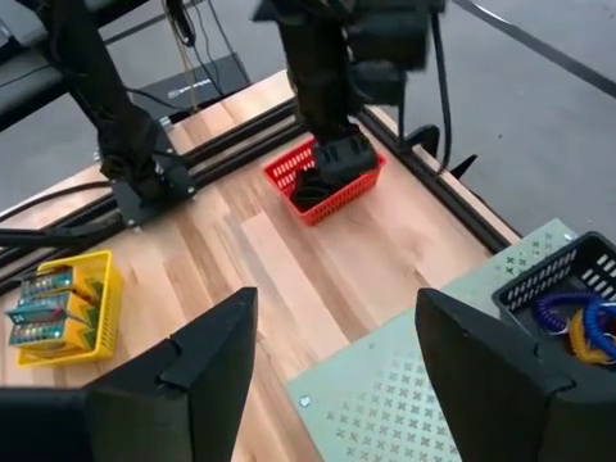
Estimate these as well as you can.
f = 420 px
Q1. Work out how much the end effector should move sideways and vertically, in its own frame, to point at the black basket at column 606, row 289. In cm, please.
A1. right: 25.7; down: 11.6

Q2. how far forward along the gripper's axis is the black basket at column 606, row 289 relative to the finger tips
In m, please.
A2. 0.225

